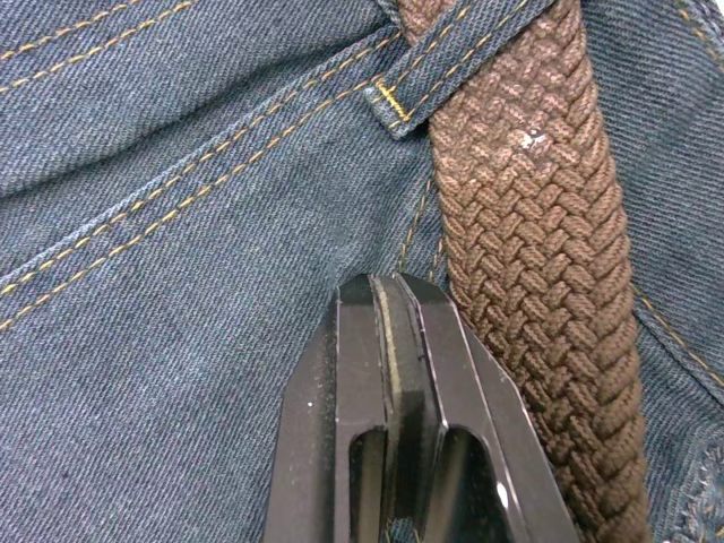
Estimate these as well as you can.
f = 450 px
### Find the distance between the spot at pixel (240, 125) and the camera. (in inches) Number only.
3.6

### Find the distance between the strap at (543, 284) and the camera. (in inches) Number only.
3.1

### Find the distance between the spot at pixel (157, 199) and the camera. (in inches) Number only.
3.6

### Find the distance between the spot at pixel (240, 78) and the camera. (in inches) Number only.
3.6

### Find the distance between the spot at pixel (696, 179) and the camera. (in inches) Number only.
3.6

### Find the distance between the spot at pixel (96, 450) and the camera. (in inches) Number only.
3.5

